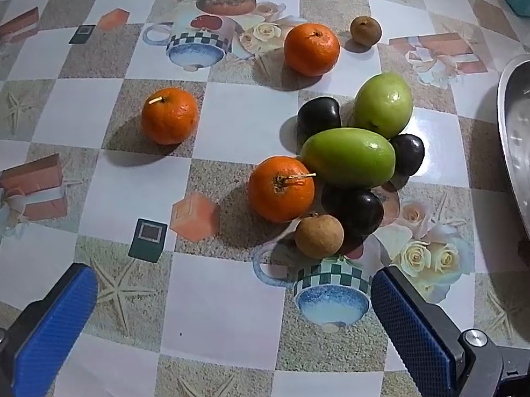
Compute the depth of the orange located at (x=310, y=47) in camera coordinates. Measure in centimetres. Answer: 20.6 centimetres
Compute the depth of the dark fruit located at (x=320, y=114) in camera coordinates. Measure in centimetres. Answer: 19.7 centimetres
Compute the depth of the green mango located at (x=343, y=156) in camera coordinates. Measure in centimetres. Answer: 17.6 centimetres
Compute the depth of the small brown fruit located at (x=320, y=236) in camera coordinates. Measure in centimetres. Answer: 16.6 centimetres
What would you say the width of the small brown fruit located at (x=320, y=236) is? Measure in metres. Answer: 0.026 metres
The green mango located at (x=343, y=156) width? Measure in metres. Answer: 0.034 metres
